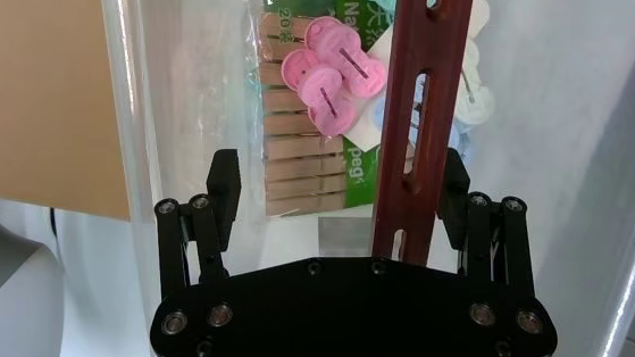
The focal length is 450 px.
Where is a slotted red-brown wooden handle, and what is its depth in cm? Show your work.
Location: (427, 48)
Edge pixels: (392, 43), (462, 54)
Size in pixels = sqrt((462 - 392)^2 + (54 - 43)^2) = 71 px
True size ≈ 1.9 cm
Distance = focal length * true size / size in pixels = 450 * 1.9 / 71 = 12.0 cm
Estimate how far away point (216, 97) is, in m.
0.310
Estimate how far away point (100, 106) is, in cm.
35.9
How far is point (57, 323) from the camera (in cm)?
48.0
